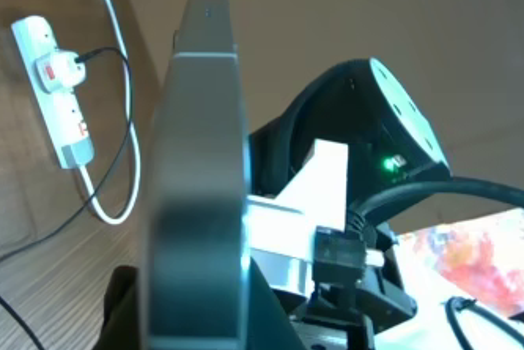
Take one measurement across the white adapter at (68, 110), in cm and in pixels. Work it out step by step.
True span ≈ 20.2 cm
Edges: (37, 15), (86, 162)
Span in the image = sqrt((86 - 37)^2 + (162 - 15)^2) = 155 px
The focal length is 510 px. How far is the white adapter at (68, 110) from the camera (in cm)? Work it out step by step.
Depth = focal length * true span / span in the image = 510 * 20.2 / 155 = 66.5 cm
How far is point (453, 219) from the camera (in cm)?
90.4
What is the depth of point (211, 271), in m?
0.060
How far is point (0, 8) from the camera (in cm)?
64.2
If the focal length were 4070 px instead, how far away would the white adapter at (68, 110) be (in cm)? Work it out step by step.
Depth = focal length * true span / span in the image = 4070 * 20.2 / 155 = 530.4 cm
